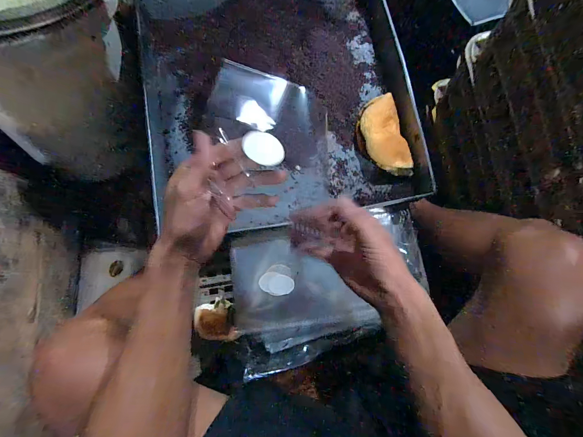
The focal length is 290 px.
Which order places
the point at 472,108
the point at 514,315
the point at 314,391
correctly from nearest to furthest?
the point at 514,315
the point at 314,391
the point at 472,108

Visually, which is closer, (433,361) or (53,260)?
(433,361)

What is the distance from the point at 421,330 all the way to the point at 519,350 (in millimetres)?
160

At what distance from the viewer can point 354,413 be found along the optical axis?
1.237 feet

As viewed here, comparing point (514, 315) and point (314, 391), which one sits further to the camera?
point (314, 391)

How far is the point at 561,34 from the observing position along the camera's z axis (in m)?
0.372

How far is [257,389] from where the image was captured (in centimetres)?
39.5

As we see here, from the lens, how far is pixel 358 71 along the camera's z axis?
568mm

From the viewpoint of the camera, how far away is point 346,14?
59.3 centimetres

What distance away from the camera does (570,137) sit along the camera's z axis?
37.3cm

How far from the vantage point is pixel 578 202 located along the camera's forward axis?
36.5cm

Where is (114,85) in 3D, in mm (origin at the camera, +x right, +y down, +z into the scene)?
(-328, -247, 537)

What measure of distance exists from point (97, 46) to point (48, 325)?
51.2 centimetres

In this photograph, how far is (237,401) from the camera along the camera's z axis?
375mm

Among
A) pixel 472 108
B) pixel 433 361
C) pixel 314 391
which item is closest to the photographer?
pixel 433 361

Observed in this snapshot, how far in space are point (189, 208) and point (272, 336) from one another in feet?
0.937

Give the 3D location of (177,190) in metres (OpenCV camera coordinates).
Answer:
(-0.100, -0.025, 0.256)

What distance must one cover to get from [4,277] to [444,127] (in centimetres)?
84.8

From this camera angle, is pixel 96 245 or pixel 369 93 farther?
pixel 96 245

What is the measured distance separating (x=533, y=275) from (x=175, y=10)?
2.255 ft

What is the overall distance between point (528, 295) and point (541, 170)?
190 millimetres

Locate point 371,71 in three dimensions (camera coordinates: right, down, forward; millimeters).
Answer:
(156, -287, 566)

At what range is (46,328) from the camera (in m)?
0.542
